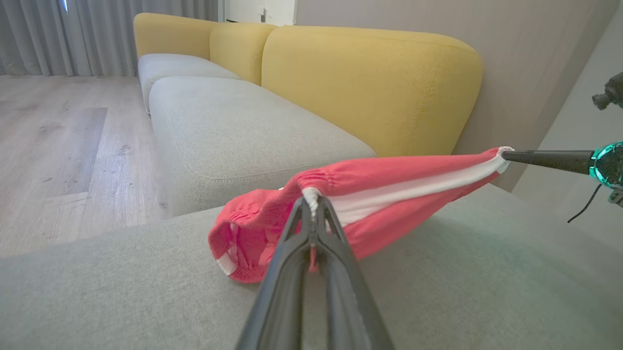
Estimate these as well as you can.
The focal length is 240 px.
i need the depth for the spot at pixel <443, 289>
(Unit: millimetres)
about 247 millimetres
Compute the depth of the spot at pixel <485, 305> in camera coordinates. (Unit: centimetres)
about 23.8 centimetres
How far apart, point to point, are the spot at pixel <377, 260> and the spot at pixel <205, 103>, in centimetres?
about 77.3 centimetres
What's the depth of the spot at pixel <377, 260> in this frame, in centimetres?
about 26.9 centimetres
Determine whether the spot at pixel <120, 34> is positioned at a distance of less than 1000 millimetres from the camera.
no
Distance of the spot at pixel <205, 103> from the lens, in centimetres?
about 79.5 centimetres
